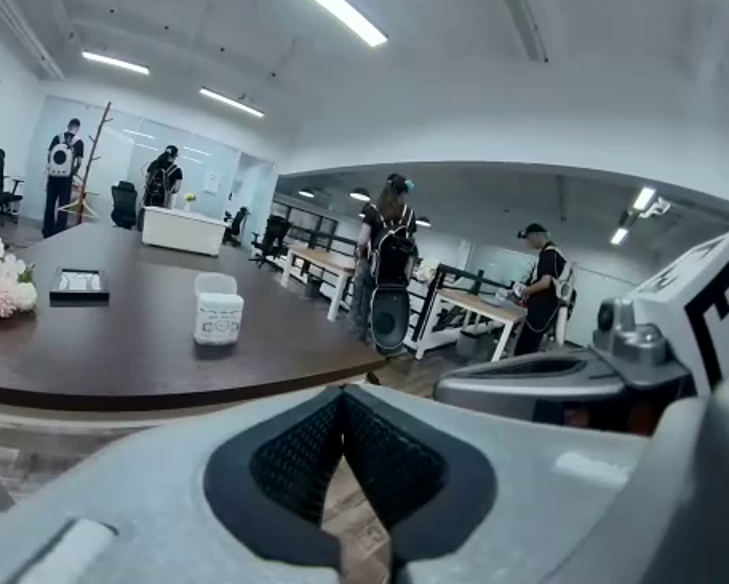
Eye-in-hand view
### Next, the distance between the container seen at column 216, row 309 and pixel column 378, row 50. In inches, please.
About 151.0in.

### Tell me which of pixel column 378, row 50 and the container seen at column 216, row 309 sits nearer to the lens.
The container seen at column 216, row 309 is closest.

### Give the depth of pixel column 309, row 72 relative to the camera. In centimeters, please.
Maybe 305.5cm.

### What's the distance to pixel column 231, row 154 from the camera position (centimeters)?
About 405.5cm from the camera.

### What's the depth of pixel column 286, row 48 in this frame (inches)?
Looks like 99.6in.

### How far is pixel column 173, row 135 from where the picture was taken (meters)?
Close to 3.210m.

